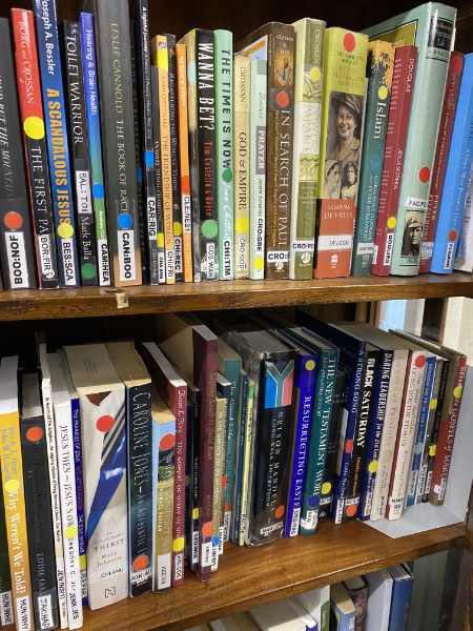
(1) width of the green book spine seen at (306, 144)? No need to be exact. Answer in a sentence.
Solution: A gripper closing on the green book spine seen at (306, 144) needs an opening of about 2cm.
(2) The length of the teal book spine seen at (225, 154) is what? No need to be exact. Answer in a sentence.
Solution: In real life, the teal book spine seen at (225, 154) is about 21cm long.
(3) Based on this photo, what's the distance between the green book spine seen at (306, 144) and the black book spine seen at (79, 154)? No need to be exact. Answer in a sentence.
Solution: The 3D distance between the green book spine seen at (306, 144) and the black book spine seen at (79, 154) comes to 20cm.
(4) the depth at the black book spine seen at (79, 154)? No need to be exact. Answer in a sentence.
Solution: The scene depth at the black book spine seen at (79, 154) is 53cm.
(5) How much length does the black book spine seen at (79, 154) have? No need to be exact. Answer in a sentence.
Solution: The estimate for the length of the black book spine seen at (79, 154) is 21cm.
